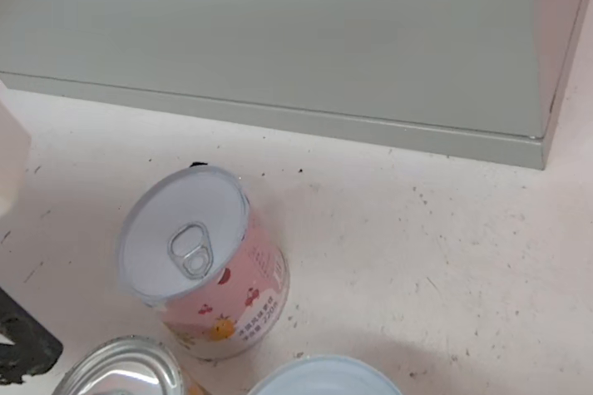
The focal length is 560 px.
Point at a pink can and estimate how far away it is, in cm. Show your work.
Location: (198, 254)
Edges: (144, 194), (270, 327)
Size in pixels = √((270 - 144)² + (327 - 194)²) = 183 px
Real size ≈ 9.5 cm
Distance from the camera = focal length · real size / size in pixels = 560 · 9.5 / 183 = 29.1 cm
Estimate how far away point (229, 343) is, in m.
0.288
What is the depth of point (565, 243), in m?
0.271
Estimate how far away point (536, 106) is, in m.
0.277
